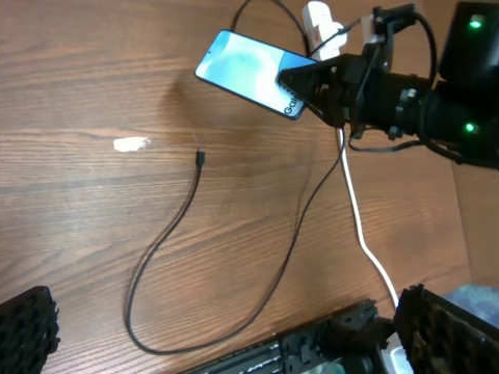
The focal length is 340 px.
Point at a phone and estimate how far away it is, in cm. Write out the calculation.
Pixel: (242, 63)
Endpoints: (246, 98), (269, 45)
Apparent span = √((269 - 246)² + (98 - 45)²) = 58 px
Real span ≈ 7.4 cm
Distance from the camera = focal length · real span / apparent span = 340 · 7.4 / 58 = 43.4 cm
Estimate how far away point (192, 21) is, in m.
0.572
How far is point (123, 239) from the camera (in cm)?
47.9
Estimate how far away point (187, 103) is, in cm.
55.0
